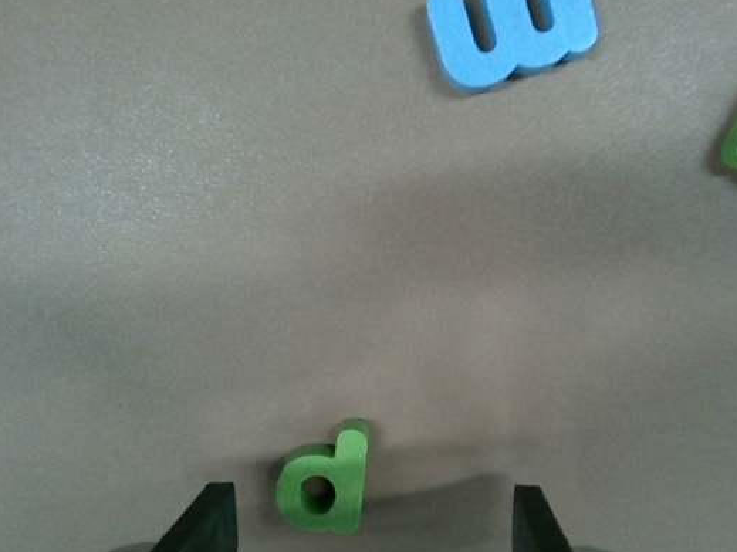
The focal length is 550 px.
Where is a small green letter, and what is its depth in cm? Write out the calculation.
Location: (335, 466)
Edges: (283, 469), (364, 477)
Size in the image = √((364 - 283)² + (477 - 469)²) = 81 px
Actual size ≈ 2.2 cm
Distance = focal length · actual size / size in the image = 550 · 2.2 / 81 = 14.9 cm
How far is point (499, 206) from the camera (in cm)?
14.1
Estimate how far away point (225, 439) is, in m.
0.157
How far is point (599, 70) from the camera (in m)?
0.134
